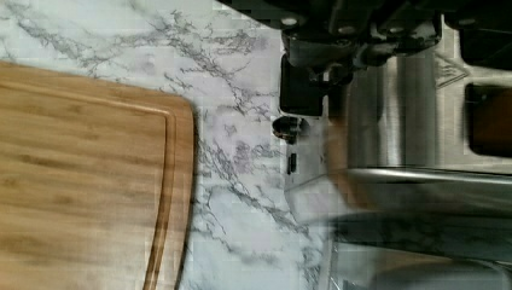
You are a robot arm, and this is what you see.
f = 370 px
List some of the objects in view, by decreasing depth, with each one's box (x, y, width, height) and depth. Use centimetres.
- wooden cutting board: [0, 63, 193, 227], 33.0 cm
- stainless steel toaster: [285, 28, 227, 194], 19.8 cm

